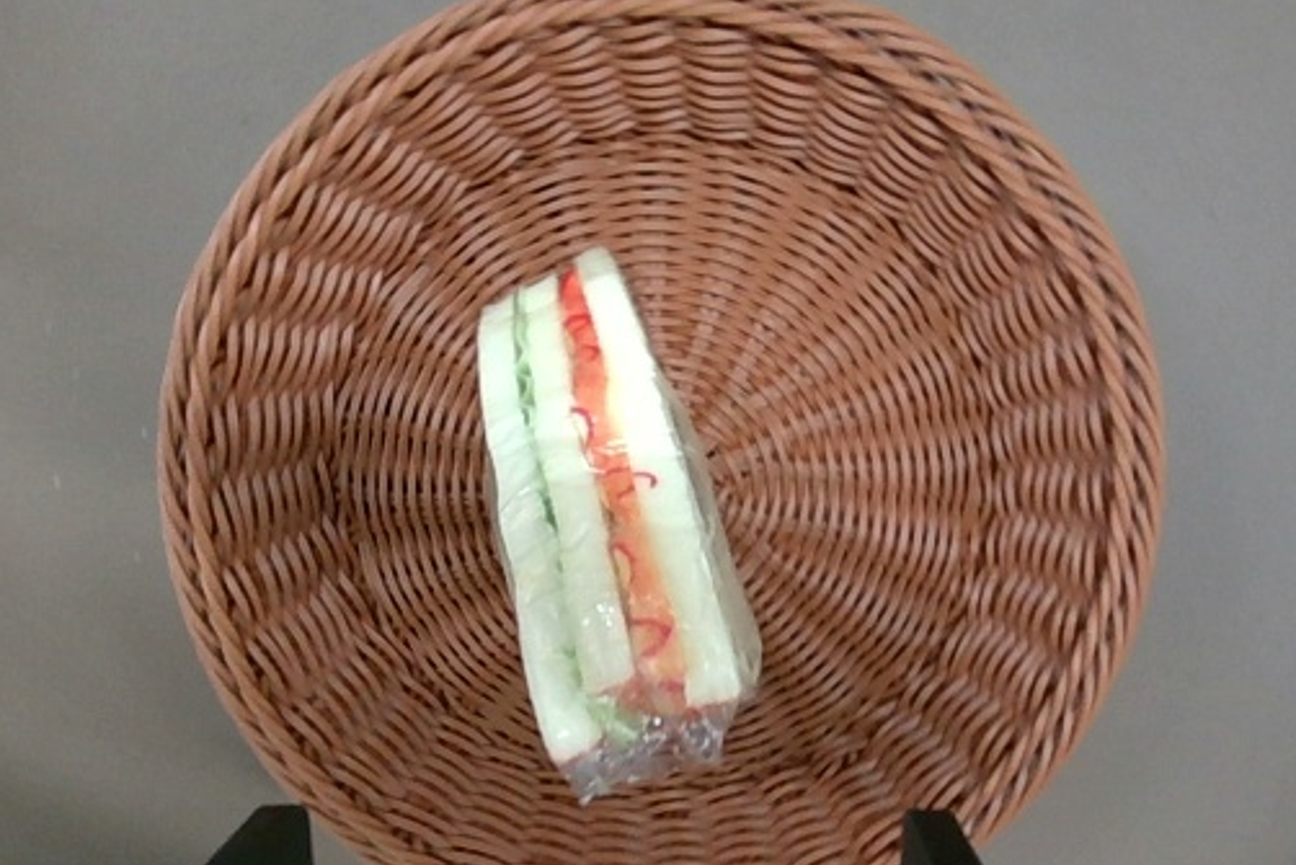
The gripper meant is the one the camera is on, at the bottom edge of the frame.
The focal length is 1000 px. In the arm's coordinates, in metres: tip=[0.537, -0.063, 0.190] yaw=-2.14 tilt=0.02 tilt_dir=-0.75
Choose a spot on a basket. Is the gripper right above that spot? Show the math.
Basket: pixel (879, 282)
Spot straight below the gripper: (631, 697)
Gap right in the image ≈ 0.076 m
Gap up in the image ≈ 0.098 m
Image right, in the arm's axes = (cos(yaw), sin(yaw)) = (cos(-2.14), sin(-2.14)) = (-0.539, -0.842)
Image up, in the arm's axes = (-sin(yaw), cos(yaw)) = (0.842, -0.539)
Move = gap right × image right + gap up × image up = 0.076 × (-0.539, -0.842) + 0.098 × (0.842, -0.539) = (0.042, -0.117) m
Target = tip + move = (0.537, -0.063) + (0.042, -0.117) = (0.579, -0.180) m
Length of the move = √(0.042² + (-0.117)²) = 0.124 m
Lined up (within 0.02 m)? 0.124 ≥ 0.02, so no
